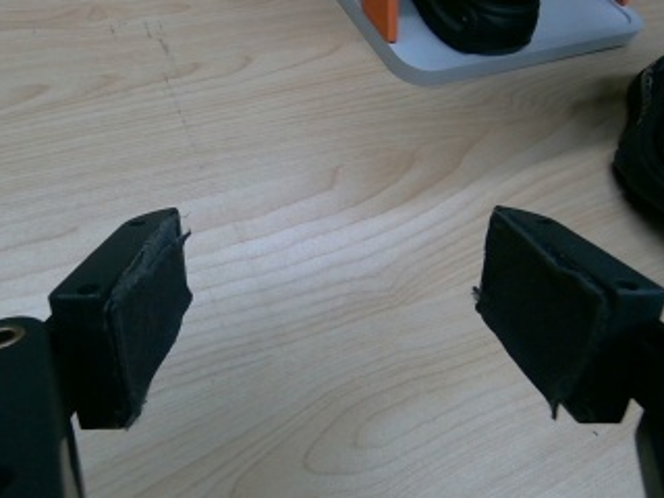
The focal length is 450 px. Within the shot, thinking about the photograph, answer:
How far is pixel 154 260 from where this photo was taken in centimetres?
8.7

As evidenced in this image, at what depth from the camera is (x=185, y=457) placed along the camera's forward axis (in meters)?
0.161

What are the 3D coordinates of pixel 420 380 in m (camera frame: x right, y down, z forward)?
(0.038, 0.057, 0.197)

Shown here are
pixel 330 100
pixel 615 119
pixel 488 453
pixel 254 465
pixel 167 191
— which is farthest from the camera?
pixel 615 119

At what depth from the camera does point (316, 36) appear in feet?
0.994

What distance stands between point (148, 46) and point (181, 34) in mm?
24

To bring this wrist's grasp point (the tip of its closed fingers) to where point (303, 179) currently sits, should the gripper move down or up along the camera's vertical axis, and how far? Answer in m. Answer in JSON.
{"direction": "up", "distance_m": 0.032}

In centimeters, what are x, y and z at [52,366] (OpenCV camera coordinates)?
(-4.0, 1.7, 6.2)

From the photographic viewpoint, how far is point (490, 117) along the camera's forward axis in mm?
299

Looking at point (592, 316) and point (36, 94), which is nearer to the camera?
point (592, 316)

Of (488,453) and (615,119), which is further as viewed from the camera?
(615,119)

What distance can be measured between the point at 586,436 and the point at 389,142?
17.6cm

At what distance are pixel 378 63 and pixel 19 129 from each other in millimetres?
216

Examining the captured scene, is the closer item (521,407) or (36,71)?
(521,407)

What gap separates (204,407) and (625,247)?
0.244m

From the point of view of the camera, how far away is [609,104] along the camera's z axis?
13.27 inches

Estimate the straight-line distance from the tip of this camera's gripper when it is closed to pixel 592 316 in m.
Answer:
0.057

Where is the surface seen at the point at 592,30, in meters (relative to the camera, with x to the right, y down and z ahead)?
(0.205, -0.173, 0.366)

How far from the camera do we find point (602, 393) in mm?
80

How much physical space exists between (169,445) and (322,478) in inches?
2.30

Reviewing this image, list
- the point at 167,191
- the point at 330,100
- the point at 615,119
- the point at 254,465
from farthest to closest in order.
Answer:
the point at 615,119 → the point at 330,100 → the point at 167,191 → the point at 254,465

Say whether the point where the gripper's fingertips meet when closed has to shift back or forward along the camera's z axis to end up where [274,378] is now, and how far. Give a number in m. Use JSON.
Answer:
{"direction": "forward", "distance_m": 0.075}

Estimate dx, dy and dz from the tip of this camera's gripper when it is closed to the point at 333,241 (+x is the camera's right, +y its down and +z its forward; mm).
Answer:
(2, 1, 115)

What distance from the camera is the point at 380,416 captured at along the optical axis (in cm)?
18.5

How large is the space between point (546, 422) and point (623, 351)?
14.4 centimetres

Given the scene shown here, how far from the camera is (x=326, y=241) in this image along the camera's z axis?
0.222m

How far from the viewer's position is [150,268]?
8.4 centimetres
